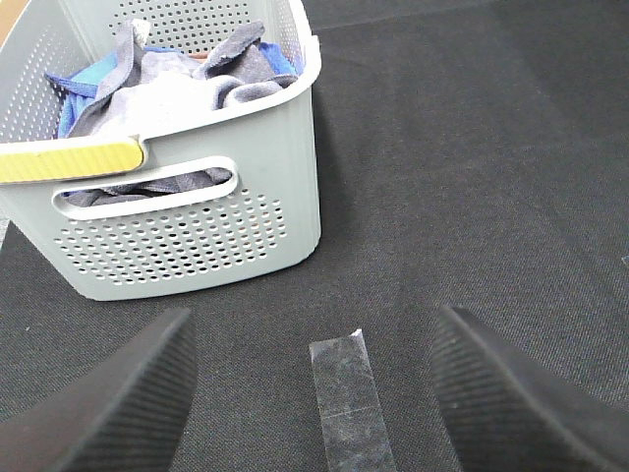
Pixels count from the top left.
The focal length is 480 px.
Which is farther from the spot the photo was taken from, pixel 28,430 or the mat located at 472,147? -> The mat located at 472,147
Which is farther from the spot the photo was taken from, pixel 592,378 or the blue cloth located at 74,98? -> The blue cloth located at 74,98
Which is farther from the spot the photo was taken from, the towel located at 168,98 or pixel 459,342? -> The towel located at 168,98
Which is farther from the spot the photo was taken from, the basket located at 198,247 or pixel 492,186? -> Pixel 492,186
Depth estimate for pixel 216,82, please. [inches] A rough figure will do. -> 17 in
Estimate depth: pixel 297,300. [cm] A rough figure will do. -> 41 cm
